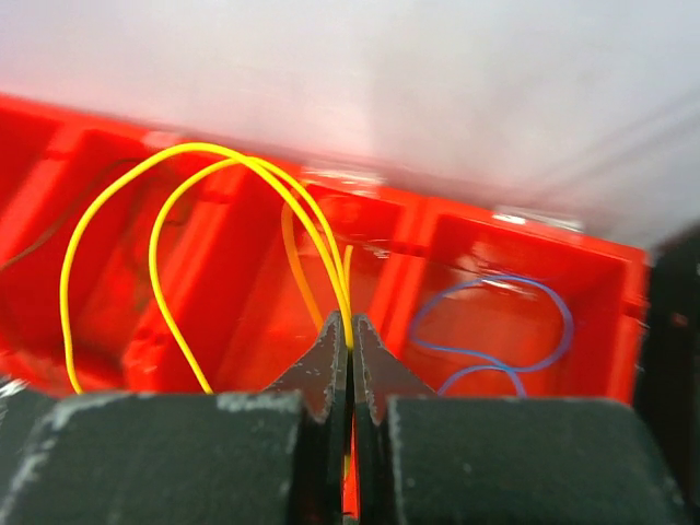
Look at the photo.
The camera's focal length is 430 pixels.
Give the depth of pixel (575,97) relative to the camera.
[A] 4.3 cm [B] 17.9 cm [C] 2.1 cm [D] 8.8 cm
[B] 17.9 cm
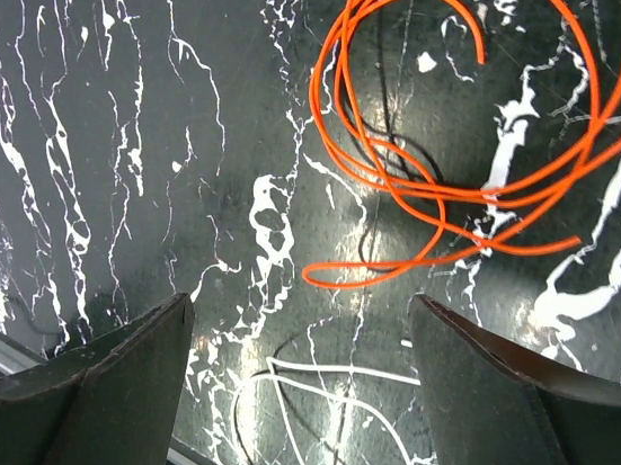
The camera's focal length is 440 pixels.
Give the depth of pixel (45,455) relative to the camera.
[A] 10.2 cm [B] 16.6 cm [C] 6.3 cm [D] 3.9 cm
[C] 6.3 cm
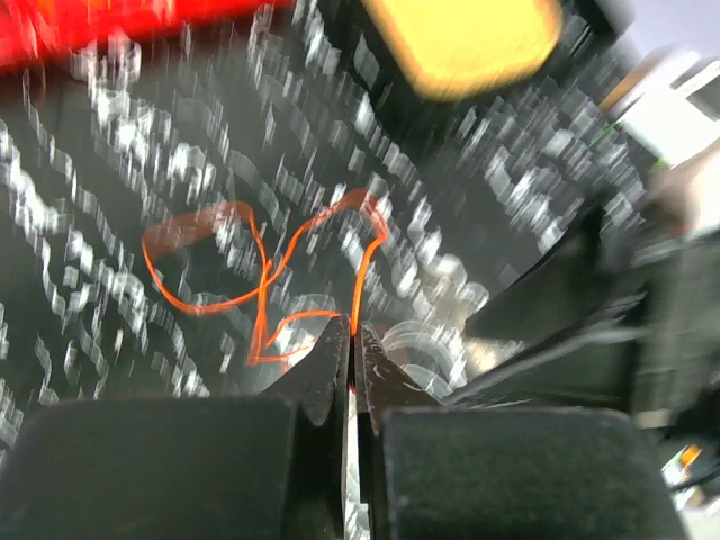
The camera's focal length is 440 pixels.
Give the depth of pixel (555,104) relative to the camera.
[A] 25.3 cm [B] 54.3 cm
[B] 54.3 cm
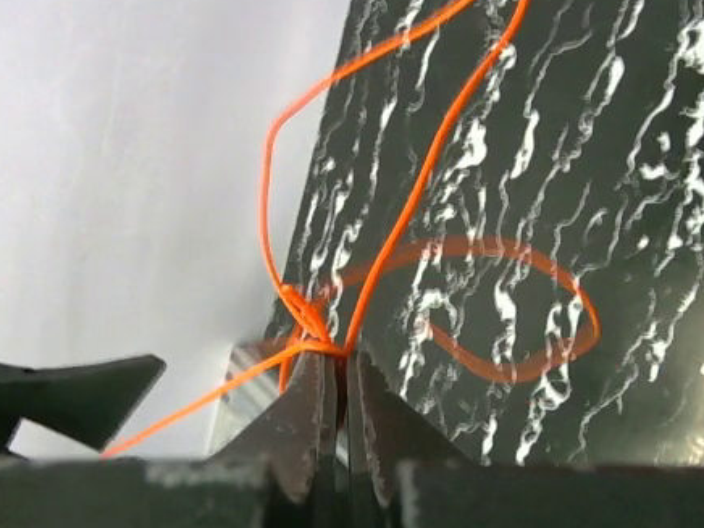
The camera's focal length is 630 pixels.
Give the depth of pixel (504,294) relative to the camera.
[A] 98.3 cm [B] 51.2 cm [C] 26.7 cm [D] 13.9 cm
[B] 51.2 cm
